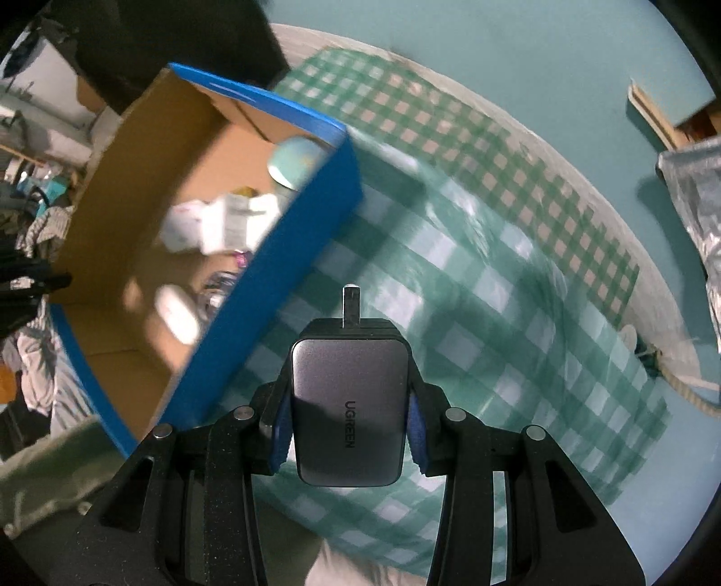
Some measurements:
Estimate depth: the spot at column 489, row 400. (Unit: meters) 0.218
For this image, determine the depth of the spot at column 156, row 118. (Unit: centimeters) 19.3
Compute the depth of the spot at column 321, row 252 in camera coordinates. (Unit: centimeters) 24.3
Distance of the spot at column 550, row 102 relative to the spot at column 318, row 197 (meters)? 0.577
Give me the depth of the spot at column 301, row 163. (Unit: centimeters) 15.8
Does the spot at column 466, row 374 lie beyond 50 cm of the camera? No
